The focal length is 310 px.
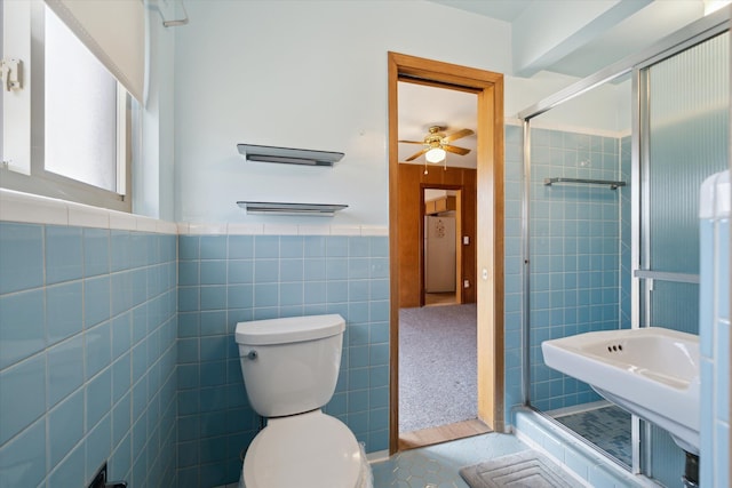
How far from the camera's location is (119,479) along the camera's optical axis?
84cm

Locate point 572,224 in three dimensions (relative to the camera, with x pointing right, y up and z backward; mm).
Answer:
(1379, 130, -2102)

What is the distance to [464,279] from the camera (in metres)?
5.72

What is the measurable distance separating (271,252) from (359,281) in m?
0.47

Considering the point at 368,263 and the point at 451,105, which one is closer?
the point at 368,263

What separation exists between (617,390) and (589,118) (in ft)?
6.44

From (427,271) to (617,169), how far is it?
15.4 feet

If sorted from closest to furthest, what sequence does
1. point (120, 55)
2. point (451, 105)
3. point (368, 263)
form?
point (120, 55) < point (368, 263) < point (451, 105)

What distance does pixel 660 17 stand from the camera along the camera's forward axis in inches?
69.2

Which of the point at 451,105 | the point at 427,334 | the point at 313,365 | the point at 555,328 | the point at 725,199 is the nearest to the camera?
the point at 725,199

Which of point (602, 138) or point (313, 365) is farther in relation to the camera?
point (602, 138)

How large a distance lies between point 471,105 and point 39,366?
3.46 m

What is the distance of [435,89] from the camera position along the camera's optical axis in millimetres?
2826

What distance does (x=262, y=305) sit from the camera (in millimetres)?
1489

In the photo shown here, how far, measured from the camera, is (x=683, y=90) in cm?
128

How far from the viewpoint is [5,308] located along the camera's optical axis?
0.47 metres

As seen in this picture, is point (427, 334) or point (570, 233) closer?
point (570, 233)

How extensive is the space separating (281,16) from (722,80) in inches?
72.8

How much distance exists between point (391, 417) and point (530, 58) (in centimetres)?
216

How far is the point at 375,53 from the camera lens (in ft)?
5.48

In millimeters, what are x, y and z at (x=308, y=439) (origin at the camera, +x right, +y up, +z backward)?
(-202, -683, -1100)

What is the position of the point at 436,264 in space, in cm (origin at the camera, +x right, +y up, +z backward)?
(152, -44, -680)

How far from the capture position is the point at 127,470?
0.89 metres
